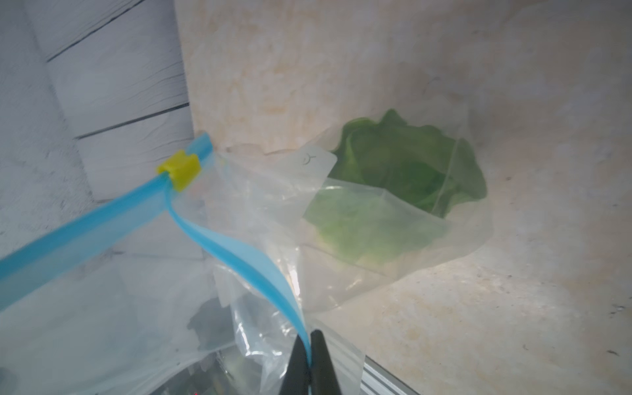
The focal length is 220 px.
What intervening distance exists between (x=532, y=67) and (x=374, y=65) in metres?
0.129

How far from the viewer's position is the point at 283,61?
31.8 centimetres

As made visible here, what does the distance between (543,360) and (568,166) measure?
16.6cm

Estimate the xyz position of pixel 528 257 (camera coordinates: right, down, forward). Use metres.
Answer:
(0.189, 0.040, 0.192)

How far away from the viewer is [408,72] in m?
0.218

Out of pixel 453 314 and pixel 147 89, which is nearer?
pixel 453 314

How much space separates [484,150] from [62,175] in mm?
704

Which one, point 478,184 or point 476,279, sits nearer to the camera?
point 478,184

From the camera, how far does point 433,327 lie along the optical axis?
0.875 ft

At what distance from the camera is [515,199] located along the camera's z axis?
189 mm

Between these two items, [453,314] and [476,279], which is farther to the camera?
[453,314]

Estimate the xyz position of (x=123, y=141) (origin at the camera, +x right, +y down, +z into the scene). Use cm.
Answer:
(-41.7, -14.0, 49.0)

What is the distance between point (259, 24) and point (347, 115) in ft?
0.662

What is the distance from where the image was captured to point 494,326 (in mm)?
223

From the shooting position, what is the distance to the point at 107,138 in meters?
0.473

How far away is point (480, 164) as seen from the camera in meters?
0.199

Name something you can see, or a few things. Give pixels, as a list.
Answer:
- blue zipper strip (239, 252)
- yellow slider (179, 169)

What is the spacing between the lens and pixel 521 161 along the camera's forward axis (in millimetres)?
180
